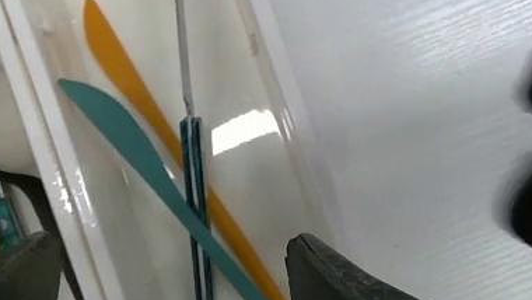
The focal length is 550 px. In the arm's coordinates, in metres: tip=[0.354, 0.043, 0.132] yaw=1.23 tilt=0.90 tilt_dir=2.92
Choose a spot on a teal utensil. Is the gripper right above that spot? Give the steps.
Teal utensil: at (107, 114)
Spot straight below the gripper: (211, 216)
Offset right in the image ≈ -0.040 m
Offset up in the image ≈ 0.043 m
Image right, in the arm's axes = (cos(yaw), sin(yaw)) = (cos(1.23), sin(1.23)) = (0.334, 0.942)
Image up, in the arm's axes = (-sin(yaw), cos(yaw)) = (-0.942, 0.334)
Move = offset right × image right + offset up × image up = -0.040 × (0.334, 0.942) + 0.043 × (-0.942, 0.334) = (-0.054, -0.023) m
Goal = tip + move = (0.354, 0.043) + (-0.054, -0.023) = (0.300, 0.020) m
Distance to move = √((-0.054)² + (-0.023)²) = 0.059 m
Lined up (within 0.02 m)? 0.059 ≥ 0.02, so no
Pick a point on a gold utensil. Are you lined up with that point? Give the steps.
Gold utensil: at (109, 52)
Spot straight below the gripper: (211, 216)
Offset right in the image ≈ -0.051 m
Offset up in the image ≈ 0.078 m
Image right, in the arm's axes = (cos(yaw), sin(yaw)) = (cos(1.23), sin(1.23)) = (0.334, 0.942)
Image up, in the arm's axes = (-sin(yaw), cos(yaw)) = (-0.942, 0.334)
Move = offset right × image right + offset up × image up = -0.051 × (0.334, 0.942) + 0.078 × (-0.942, 0.334) = (-0.091, -0.022) m
Goal = tip + move = (0.354, 0.043) + (-0.091, -0.022) = (0.263, 0.021) m
Distance to move = √((-0.091)² + (-0.022)²) = 0.094 m
Lined up (within 0.02 m)? 0.094 ≥ 0.02, so no
